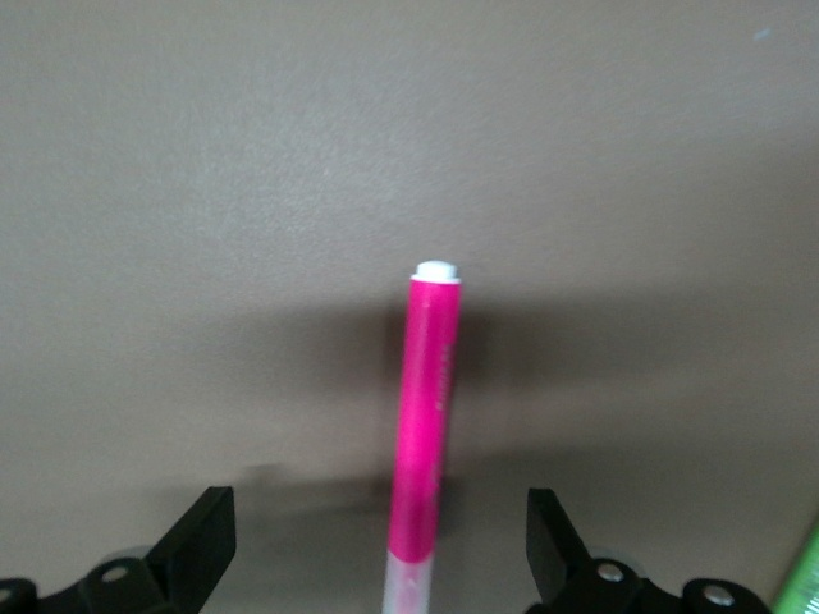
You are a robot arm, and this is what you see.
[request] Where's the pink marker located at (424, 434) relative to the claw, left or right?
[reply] The answer is right.
